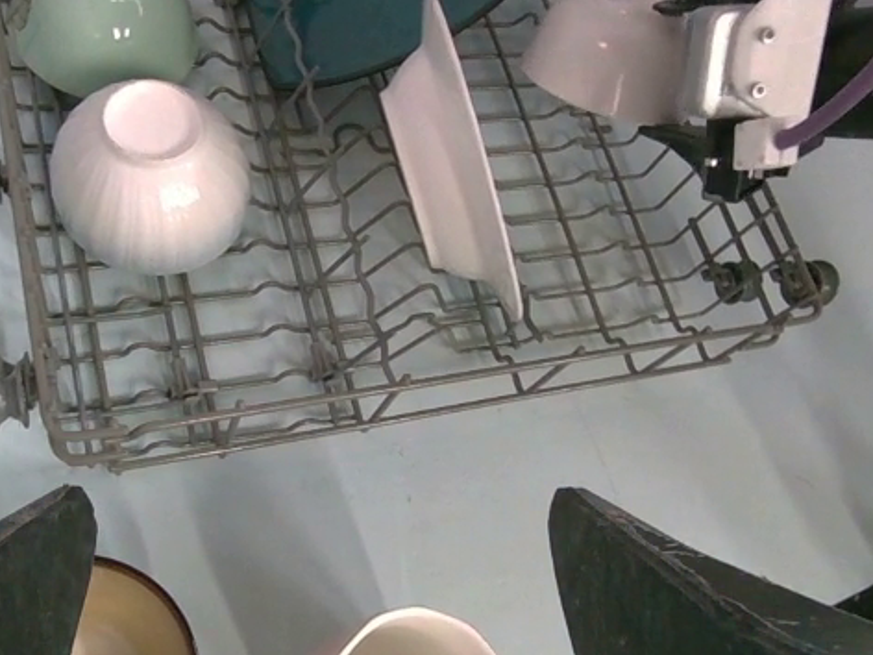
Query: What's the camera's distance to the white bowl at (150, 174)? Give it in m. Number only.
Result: 0.420
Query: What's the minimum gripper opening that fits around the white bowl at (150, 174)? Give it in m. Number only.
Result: 0.110
